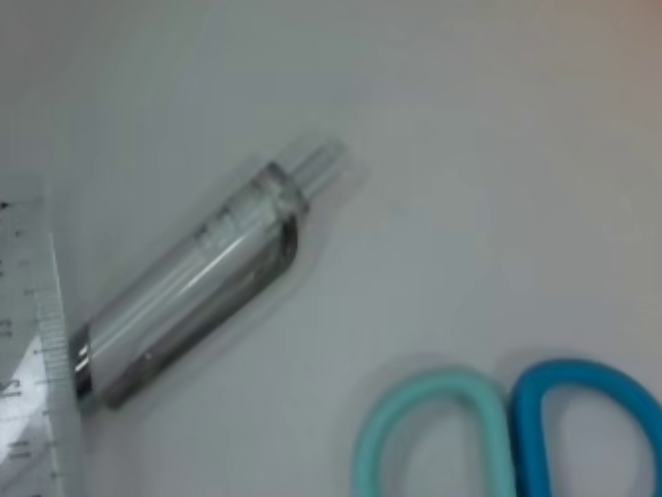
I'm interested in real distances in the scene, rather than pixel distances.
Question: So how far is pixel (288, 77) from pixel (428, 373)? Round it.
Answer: 0.06 m

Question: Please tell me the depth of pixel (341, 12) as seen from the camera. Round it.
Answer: 0.22 m

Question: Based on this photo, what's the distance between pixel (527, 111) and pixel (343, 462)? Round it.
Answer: 0.07 m

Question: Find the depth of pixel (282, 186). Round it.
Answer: 0.20 m

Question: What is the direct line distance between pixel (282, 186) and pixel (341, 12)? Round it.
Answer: 0.04 m

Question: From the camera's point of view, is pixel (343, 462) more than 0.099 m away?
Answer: Yes

